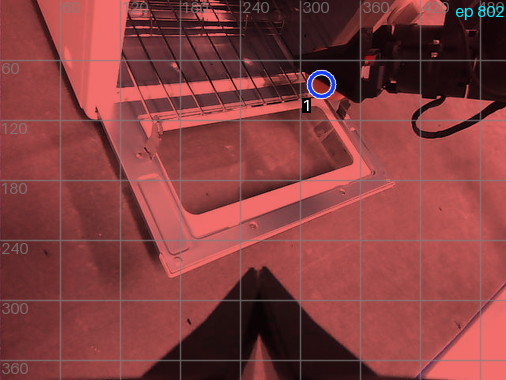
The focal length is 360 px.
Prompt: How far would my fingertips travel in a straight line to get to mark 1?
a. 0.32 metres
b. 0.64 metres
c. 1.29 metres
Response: a. 0.32 metres

